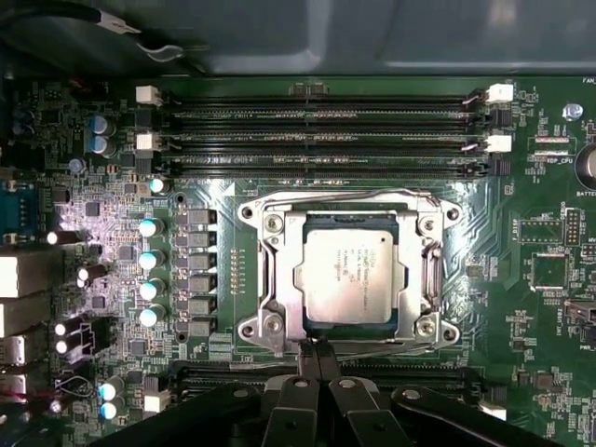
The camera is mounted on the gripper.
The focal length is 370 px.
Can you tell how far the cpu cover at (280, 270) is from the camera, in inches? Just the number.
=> 6.6
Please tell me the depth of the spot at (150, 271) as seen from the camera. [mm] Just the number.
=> 175
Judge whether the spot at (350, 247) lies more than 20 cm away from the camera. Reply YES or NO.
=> NO
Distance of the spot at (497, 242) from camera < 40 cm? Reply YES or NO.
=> YES
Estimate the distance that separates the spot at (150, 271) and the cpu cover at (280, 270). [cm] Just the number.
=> 6.3
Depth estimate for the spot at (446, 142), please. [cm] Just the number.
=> 16.4
